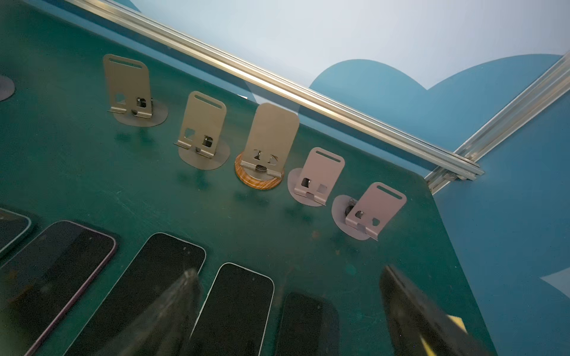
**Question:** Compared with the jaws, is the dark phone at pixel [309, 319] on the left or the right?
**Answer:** Right.

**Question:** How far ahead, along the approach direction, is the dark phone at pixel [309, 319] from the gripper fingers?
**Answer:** Roughly 7.3 centimeters.

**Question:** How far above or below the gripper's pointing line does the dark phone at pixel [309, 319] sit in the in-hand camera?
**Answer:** 17.5 centimeters down.

